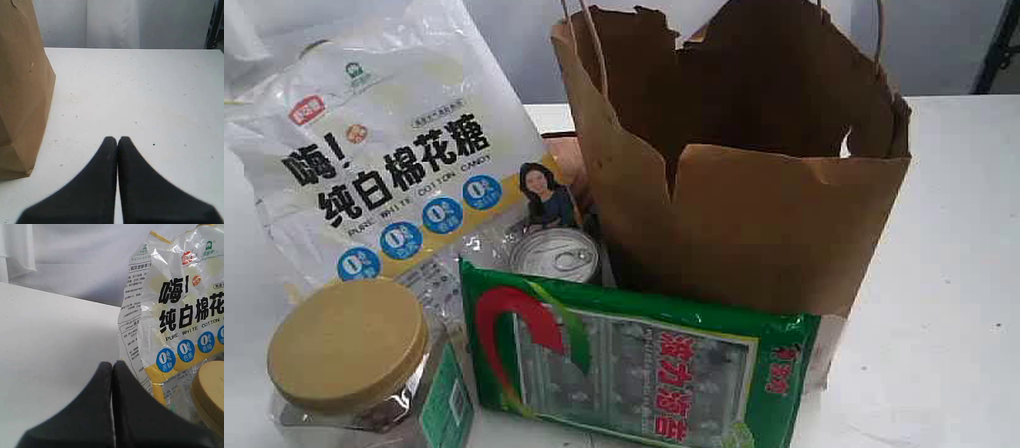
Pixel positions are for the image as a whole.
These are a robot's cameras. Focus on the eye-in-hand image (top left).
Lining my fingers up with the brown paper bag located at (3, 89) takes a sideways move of twelve centimetres left.
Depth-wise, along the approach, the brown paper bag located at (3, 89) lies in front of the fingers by fourteen centimetres.
